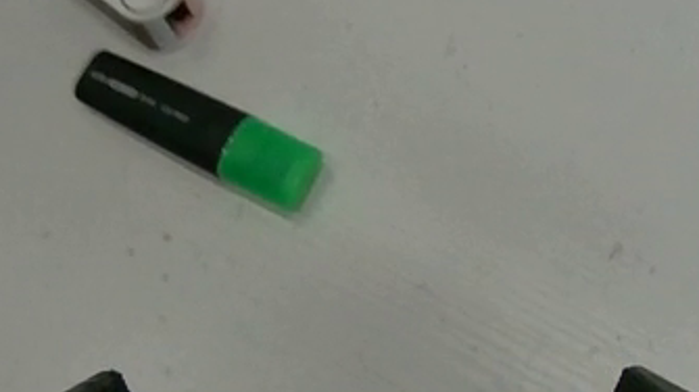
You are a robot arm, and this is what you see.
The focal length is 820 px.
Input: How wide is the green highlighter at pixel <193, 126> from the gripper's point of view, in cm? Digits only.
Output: 2.6
